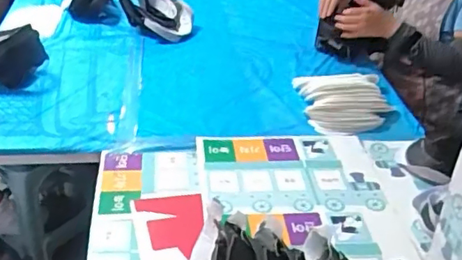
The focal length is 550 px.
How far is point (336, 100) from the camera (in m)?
1.391
